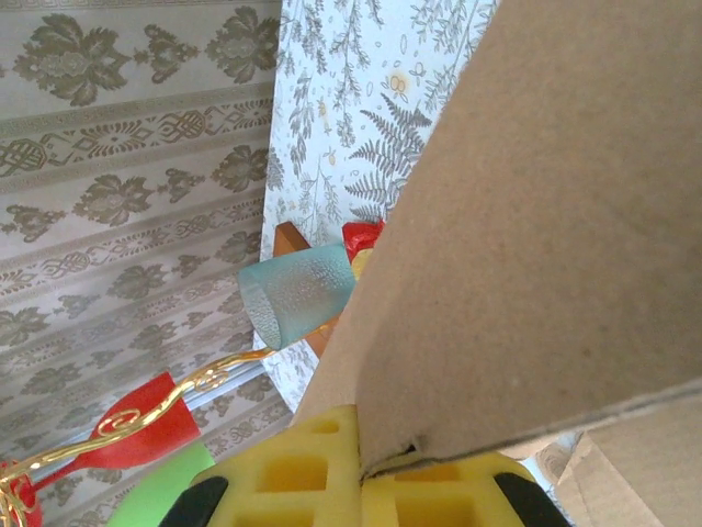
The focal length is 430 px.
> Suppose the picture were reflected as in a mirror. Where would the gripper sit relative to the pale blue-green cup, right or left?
left
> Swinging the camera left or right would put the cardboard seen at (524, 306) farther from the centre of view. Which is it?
left
